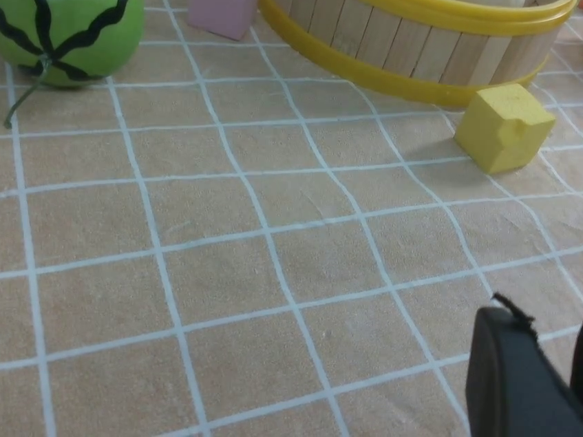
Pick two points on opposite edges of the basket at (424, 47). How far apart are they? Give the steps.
Actual size ≈ 17.9 cm
Edges: (269, 24), (562, 24)
Size in the image = 562 - 269 = 293 px
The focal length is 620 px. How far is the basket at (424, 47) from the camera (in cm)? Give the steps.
Distance = focal length * actual size / size in the image = 620 * 17.9 / 293 = 37.9 cm
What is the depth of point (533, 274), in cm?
29.7
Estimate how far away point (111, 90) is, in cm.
31.7
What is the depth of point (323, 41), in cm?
37.2
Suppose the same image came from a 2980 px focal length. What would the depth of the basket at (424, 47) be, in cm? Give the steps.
Distance = focal length * actual size / size in the image = 2980 * 17.9 / 293 = 182.1 cm
